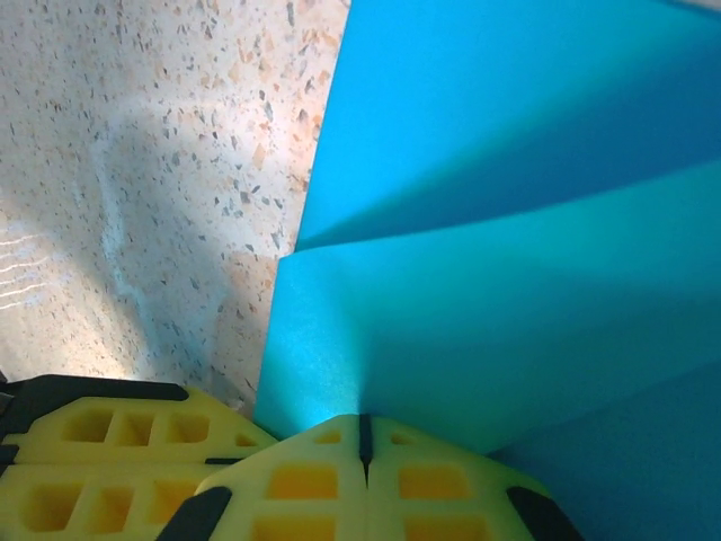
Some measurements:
How far back from the lens is the spot at pixel column 306, row 247? Report lengths in mm. 89
Okay, the spot at pixel column 380, row 464 versus the spot at pixel column 50, row 20: which one's closer to the camera? spot at pixel column 380, row 464
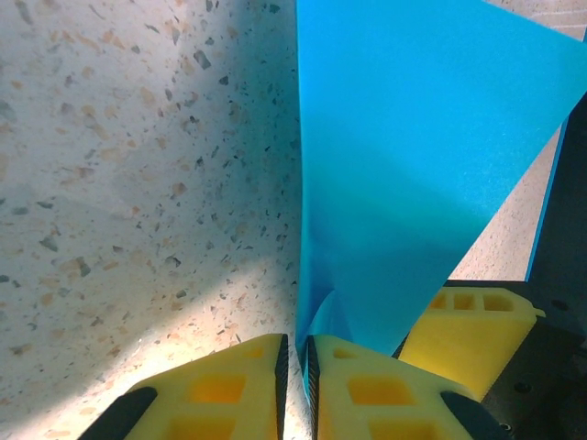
How far back from the lens is the spot at pixel column 54, row 287? Report lengths in mm. 76
Okay, the spot at pixel column 245, row 317 versus the spot at pixel column 550, row 169: which one's closer to the camera? spot at pixel column 245, row 317
